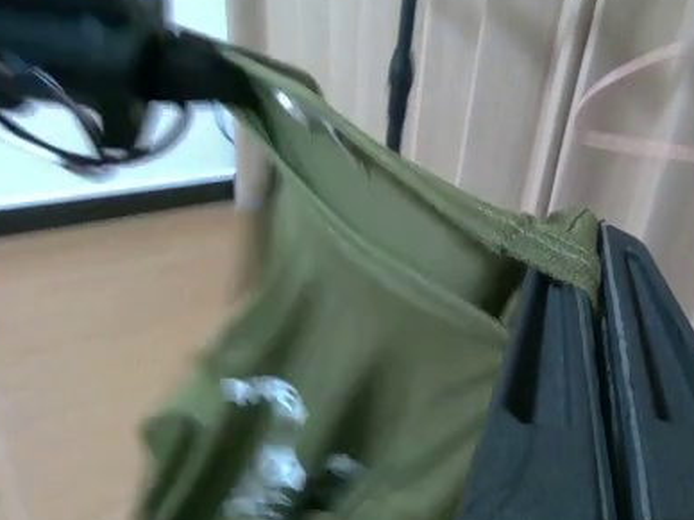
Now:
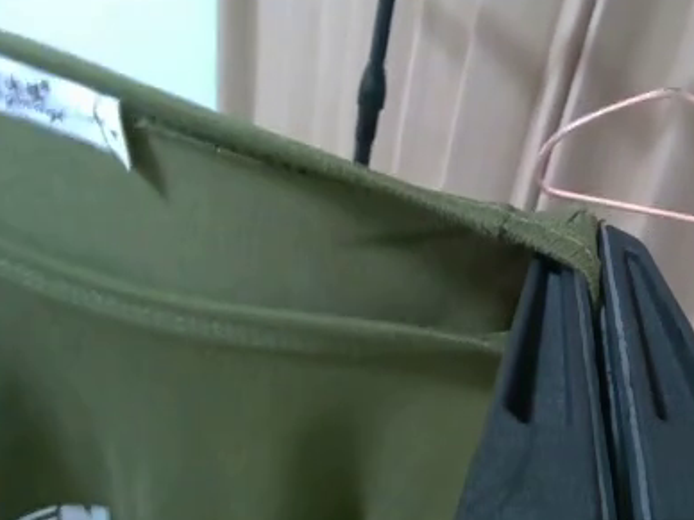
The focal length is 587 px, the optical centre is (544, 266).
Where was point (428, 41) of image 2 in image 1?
[438, 21]
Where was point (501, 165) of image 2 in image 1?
[519, 134]
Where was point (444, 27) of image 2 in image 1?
[457, 6]
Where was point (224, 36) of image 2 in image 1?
[235, 29]
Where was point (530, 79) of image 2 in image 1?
[541, 50]
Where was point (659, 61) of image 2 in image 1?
[665, 25]
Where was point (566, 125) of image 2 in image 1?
[580, 92]
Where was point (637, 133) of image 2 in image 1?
[649, 93]
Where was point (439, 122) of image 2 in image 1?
[457, 97]
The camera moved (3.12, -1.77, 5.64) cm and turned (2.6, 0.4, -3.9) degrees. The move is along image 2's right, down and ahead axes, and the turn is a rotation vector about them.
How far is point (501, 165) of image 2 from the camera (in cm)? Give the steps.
Match in image 1: (519, 134)
Lens distortion: small
Without the rotation = (519, 134) rotated by (-2.6, -0.4, 3.9) degrees = (523, 160)
Disparity in x = 523 - 501 = 22 px
Pixels from centre = 523 - 544 = -21 px
Depth = (focal length * move right - pixels from centre * move ahead) / disparity = (587 * 3.12 - (-21) * 5.64) / 22 = (1831.44 - (-118.44)) / 22 = 1949.88 / 22 = 88.6 cm
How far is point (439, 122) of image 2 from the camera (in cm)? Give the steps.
Match in image 1: (457, 97)
Lens distortion: small
Without the rotation = (457, 97) rotated by (-2.6, -0.4, 3.9) degrees = (465, 120)
Disparity in x = 465 - 439 = 26 px
Pixels from centre = 465 - 544 = -79 px
Depth = (focal length * move right - pixels from centre * move ahead) / disparity = (587 * 3.12 - (-79) * 5.64) / 26 = (1831.44 - (-445.56)) / 26 = 2277 / 26 = 87.6 cm
